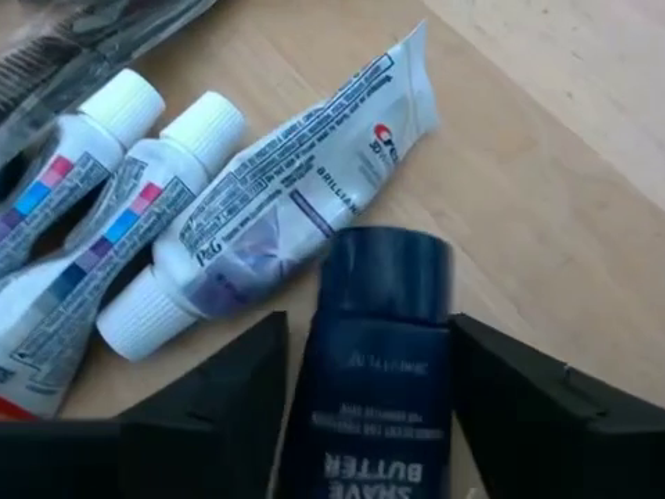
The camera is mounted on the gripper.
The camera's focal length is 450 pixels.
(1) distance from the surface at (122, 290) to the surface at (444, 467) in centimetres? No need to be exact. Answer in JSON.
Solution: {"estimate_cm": 8}
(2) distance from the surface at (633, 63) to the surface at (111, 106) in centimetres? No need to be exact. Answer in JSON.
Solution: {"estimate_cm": 15}
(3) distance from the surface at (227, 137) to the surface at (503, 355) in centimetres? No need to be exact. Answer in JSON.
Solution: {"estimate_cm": 8}
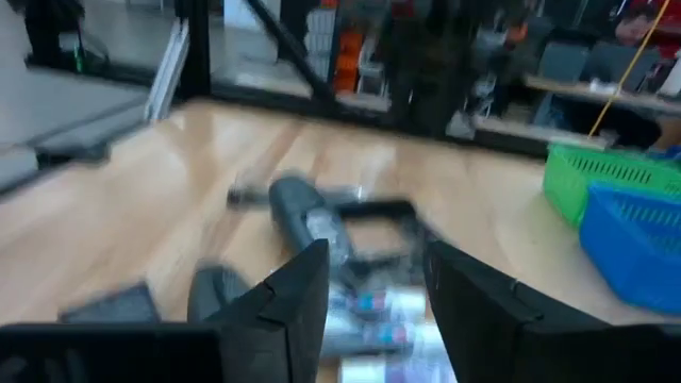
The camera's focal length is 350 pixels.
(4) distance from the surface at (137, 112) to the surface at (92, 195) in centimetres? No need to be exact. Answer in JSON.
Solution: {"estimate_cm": 21}
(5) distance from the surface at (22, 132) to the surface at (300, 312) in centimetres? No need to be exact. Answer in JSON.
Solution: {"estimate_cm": 46}
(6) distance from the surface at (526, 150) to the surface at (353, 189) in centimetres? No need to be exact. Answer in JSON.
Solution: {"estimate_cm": 31}
